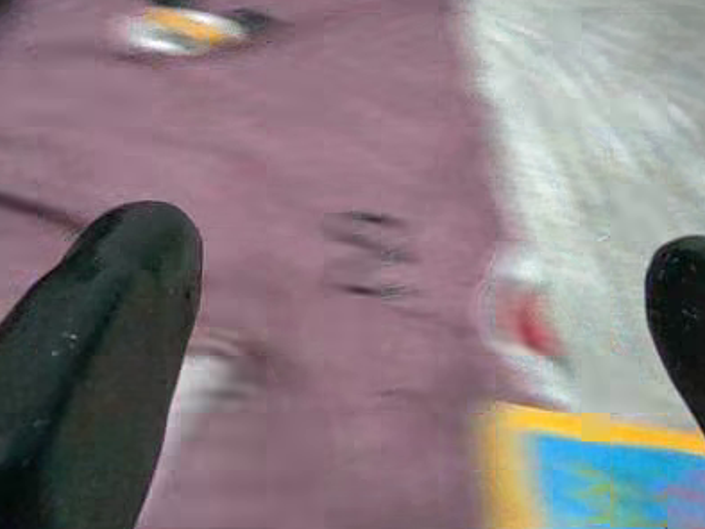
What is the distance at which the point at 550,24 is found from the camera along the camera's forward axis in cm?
80.8

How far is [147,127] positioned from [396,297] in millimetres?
240

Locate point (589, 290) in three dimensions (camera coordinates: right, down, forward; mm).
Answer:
(160, 17, 483)

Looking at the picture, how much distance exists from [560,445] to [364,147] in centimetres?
26.6

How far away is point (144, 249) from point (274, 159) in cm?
43.2

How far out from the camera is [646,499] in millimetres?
354

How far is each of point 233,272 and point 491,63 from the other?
421 mm

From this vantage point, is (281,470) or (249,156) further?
(249,156)

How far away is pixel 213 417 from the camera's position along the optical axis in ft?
1.007

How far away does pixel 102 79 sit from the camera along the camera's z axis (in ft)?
1.862

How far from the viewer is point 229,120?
544mm

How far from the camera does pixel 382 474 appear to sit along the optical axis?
29.9 centimetres

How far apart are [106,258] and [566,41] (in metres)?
0.788

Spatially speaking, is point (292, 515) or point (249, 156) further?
point (249, 156)

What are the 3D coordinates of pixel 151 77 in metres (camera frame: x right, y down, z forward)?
(-0.161, -0.151, 0.580)

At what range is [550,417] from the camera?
1.214 ft

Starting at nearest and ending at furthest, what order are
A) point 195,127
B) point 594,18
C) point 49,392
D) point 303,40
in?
point 49,392 → point 195,127 → point 303,40 → point 594,18

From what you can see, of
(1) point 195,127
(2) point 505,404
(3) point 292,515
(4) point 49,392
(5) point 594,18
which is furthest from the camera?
(5) point 594,18

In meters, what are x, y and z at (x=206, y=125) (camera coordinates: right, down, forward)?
(-0.107, -0.103, 0.535)

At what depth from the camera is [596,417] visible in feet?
1.245

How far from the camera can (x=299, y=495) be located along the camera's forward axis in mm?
286

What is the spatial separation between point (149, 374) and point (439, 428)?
25.4cm
